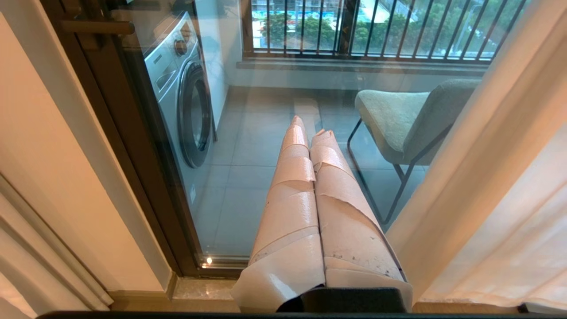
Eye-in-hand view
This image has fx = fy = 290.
What width must the gripper clear to close on the silver washing machine seen at <174, 62> (inches)? 4.7 inches, roughly.
Find the depth of the silver washing machine seen at <174, 62>. Use inches. Somewhere near 23.4 inches.
